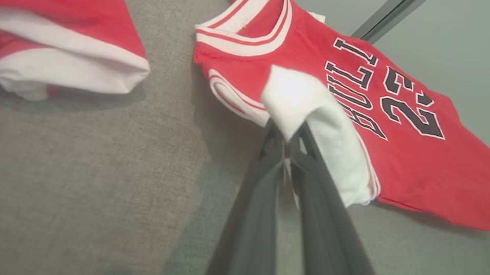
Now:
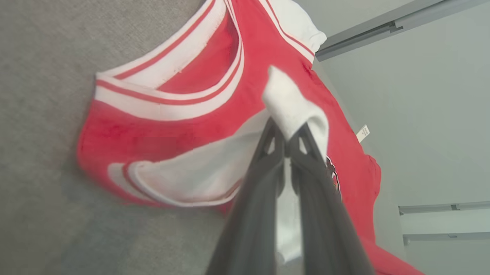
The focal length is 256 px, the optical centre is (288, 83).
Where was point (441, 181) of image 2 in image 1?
out of view
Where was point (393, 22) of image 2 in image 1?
out of view
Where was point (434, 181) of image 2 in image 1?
out of view
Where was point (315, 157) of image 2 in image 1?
on the gripper
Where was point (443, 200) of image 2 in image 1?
out of view
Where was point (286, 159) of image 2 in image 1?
on the gripper
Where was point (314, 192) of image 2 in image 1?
on the gripper
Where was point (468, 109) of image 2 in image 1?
out of view
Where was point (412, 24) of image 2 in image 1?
out of view
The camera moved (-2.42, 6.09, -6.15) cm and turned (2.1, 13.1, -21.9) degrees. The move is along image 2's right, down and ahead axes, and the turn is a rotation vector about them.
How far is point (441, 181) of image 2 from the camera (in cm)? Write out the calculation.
Same point in image 1: out of view, so can't triangulate
Estimated depth ≈ 105.4 cm
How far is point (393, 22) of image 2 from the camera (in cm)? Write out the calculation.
Same point in image 1: out of view, so can't triangulate
Estimated depth ≈ 67.2 cm
